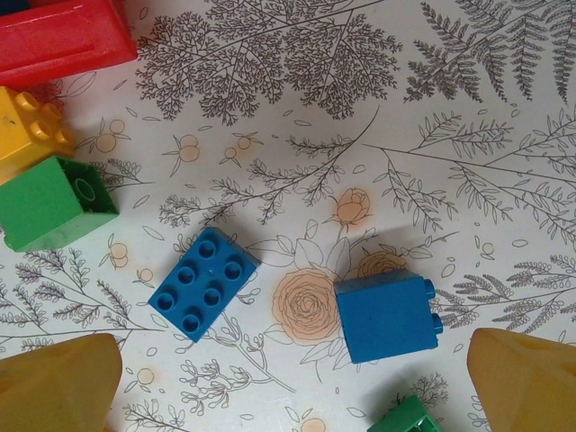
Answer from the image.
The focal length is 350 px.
(1) Scanning the photo bottom row first and moving up, which gets encountered later, the yellow lego @ (32, 134) or the blue plastic cube brick @ (214, 267)?
(A) the blue plastic cube brick (B) the yellow lego
Solution: (B) the yellow lego
(2) Suppose the blue plastic cube brick @ (214, 267) was accidentally set down in the green lego @ (57, 202)'s spot. To return it, should it go right or left in this view?
(A) left (B) right
Solution: (B) right
(3) Setting something down next to the green lego @ (57, 202) but not between the green lego @ (57, 202) and the blue plastic cube brick @ (214, 267), which side of the green lego @ (57, 202) should it go, right or left?
(A) left (B) right
Solution: (A) left
(4) If you pan a magnifier upward starting at the photo's bottom edge, which of the green lego @ (57, 202) or the yellow lego @ (32, 134) does it pass over first?
(A) the green lego (B) the yellow lego
Solution: (A) the green lego
(5) Turn the image a quarter turn anticlockwise: which of the blue plastic cube brick @ (214, 267) or the green lego @ (57, 202) is then nearer the right-hand edge?
(A) the blue plastic cube brick (B) the green lego
Solution: (A) the blue plastic cube brick
